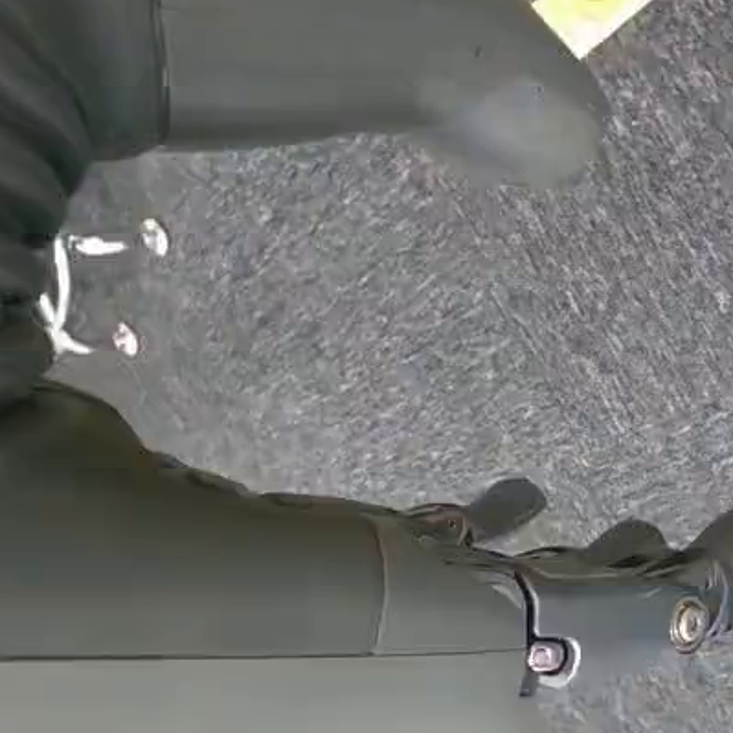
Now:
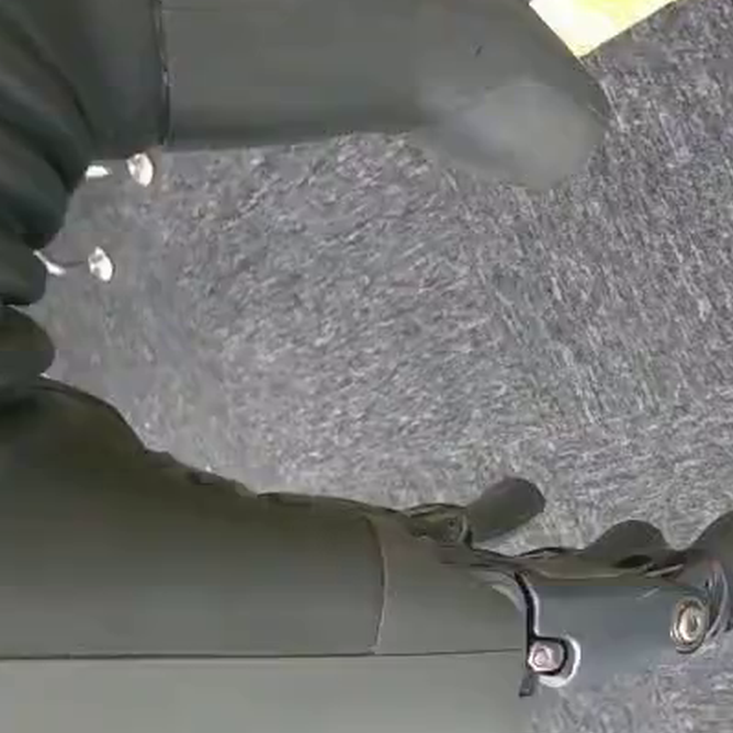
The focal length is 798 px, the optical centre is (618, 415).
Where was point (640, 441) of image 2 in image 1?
[674, 446]
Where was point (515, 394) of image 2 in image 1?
[542, 414]
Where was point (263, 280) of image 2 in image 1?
[283, 334]
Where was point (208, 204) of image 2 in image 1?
[223, 266]
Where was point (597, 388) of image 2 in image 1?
[625, 397]
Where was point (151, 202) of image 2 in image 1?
[169, 272]
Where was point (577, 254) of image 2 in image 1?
[590, 264]
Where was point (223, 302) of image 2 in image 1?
[247, 361]
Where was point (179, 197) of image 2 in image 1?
[195, 263]
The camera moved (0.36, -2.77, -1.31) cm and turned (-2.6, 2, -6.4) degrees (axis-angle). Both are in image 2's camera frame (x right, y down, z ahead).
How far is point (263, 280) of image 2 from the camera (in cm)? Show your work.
Match in image 1: (283, 334)
Lens distortion: small
With the camera's turn undone = (283, 334) rotated by (2.6, -2, 6.4) degrees = (261, 256)
Shift in y = 256 - 280 = -24 px
Pixels from centre = 256 - 415 = -159 px
Depth = (focal length * move down - pixels from centre * move ahead) / shift = (798 * (-2.77) - (-159) * (-1.31)) / (-24) = (-2210.46 - 208.29) / (-24) = -2418.75 / (-24) = 100.8 cm
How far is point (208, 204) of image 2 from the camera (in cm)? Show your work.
Match in image 1: (223, 266)
Lens distortion: small
With the camera's turn undone = (223, 266) rotated by (2.6, -2, 6.4) degrees = (205, 179)
Shift in y = 179 - 204 = -25 px
Pixels from centre = 179 - 415 = -236 px
Depth = (focal length * move down - pixels from centre * move ahead) / shift = (798 * (-2.77) - (-236) * (-1.31)) / (-25) = (-2210.46 - 309.16) / (-25) = -2519.62 / (-25) = 100.8 cm
